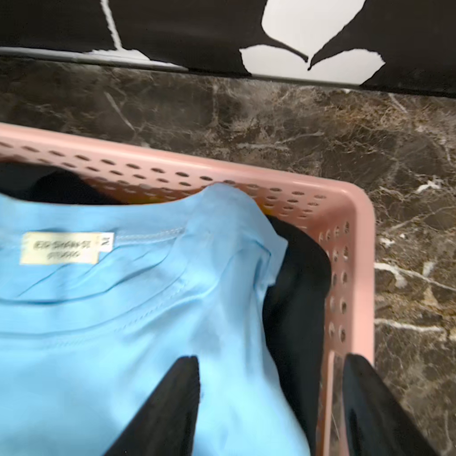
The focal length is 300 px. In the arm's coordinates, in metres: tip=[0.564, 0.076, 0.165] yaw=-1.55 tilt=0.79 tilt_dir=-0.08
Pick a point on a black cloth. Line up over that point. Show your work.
Black cloth: at (293, 307)
Spot straight below the gripper: (256, 342)
Offset right in the picture ~ 0.022 m
Offset up in the picture ~ 0.015 m
Picture right, in the arm's axes = (cos(yaw), sin(yaw)) = (cos(-1.55), sin(-1.55)) = (0.021, -1.000)
Picture up, in the arm's axes = (-sin(yaw), cos(yaw)) = (1.000, 0.021)
Move = offset right * picture right + offset up * picture up = 0.022 * (0.021, -1.000) + 0.015 * (1.000, 0.021) = (0.015, -0.022) m
New position = tip + move = (0.564, 0.076) + (0.015, -0.022) = (0.579, 0.054) m
Distance to move = sqrt(0.015**2 + (-0.022)**2) = 0.027 m
Already lined up (within 0.02 m)? 0.027 >= 0.02, so no
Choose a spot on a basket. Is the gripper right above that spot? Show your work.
Basket: at (138, 175)
Spot straight below the gripper: (256, 342)
Offset right in the picture ~ -0.071 m
Offset up in the picture ~ 0.085 m
Picture right, in the arm's axes = (cos(yaw), sin(yaw)) = (cos(-1.55), sin(-1.55)) = (0.021, -1.000)
Picture up, in the arm's axes = (-sin(yaw), cos(yaw)) = (1.000, 0.021)
Move = offset right * picture right + offset up * picture up = -0.071 * (0.021, -1.000) + 0.085 * (1.000, 0.021) = (0.084, 0.073) m
New position = tip + move = (0.564, 0.076) + (0.084, 0.073) = (0.648, 0.149) m
Distance to move = sqrt(0.084**2 + 0.073**2) = 0.111 m
Lined up (within 0.02 m)? 0.111 >= 0.02, so no
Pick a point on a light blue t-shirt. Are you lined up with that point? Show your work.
Light blue t-shirt: at (13, 360)
Spot straight below the gripper: (256, 342)
Offset right in the picture ~ -0.125 m
Offset up in the picture ~ -0.010 m
Picture right, in the arm's axes = (cos(yaw), sin(yaw)) = (cos(-1.55), sin(-1.55)) = (0.021, -1.000)
Picture up, in the arm's axes = (-sin(yaw), cos(yaw)) = (1.000, 0.021)
Move = offset right * picture right + offset up * picture up = -0.125 * (0.021, -1.000) + (-0.010) * (1.000, 0.021) = (-0.013, 0.125) m
New position = tip + move = (0.564, 0.076) + (-0.013, 0.125) = (0.551, 0.201) m
Distance to move = sqrt((-0.013)**2 + 0.125**2) = 0.126 m
Lined up (within 0.02 m)? 0.126 >= 0.02, so no
